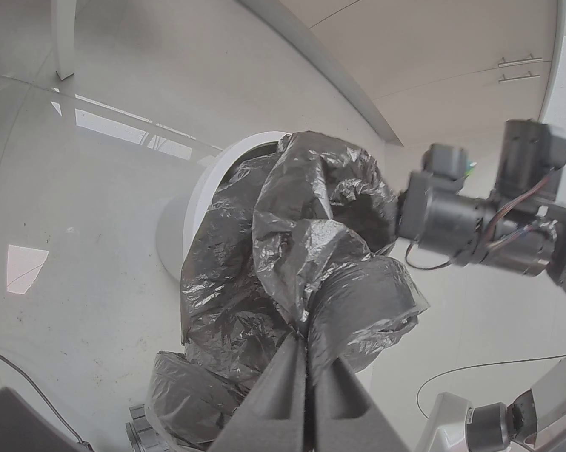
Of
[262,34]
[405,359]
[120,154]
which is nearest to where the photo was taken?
[120,154]

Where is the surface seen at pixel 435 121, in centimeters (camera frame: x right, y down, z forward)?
(63.2, -44.2, 73.1)

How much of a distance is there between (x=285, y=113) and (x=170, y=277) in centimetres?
49.0

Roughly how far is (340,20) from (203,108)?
1.403ft

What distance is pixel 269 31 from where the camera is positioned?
518 mm

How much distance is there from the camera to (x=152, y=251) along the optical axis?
13.38 inches

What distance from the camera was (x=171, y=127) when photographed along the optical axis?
358mm

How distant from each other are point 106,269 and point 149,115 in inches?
10.37

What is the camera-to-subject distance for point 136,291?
31.6 cm

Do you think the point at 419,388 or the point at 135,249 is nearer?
the point at 135,249

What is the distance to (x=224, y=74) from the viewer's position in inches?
16.89

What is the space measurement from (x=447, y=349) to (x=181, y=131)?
1.166m

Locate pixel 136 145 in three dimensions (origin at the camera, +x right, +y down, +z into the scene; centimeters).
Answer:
(-24.7, -13.2, 31.9)

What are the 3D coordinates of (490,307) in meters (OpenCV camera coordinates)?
(0.814, 0.334, 0.613)

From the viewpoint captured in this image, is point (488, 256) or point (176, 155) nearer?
point (488, 256)

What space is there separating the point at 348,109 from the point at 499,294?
0.983 m

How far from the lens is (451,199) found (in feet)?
0.459

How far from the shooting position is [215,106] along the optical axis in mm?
420

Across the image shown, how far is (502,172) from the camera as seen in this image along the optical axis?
12.3 cm

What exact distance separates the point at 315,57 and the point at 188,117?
0.522m

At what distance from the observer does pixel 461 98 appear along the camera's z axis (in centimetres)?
56.1

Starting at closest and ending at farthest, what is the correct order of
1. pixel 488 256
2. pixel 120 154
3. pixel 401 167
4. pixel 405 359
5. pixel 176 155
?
1. pixel 488 256
2. pixel 120 154
3. pixel 176 155
4. pixel 405 359
5. pixel 401 167

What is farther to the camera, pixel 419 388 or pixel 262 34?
pixel 419 388
